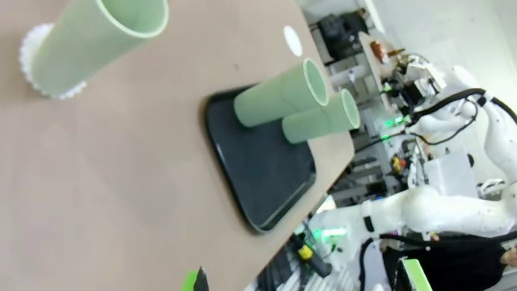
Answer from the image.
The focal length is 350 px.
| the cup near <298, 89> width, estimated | 6.9 centimetres. |
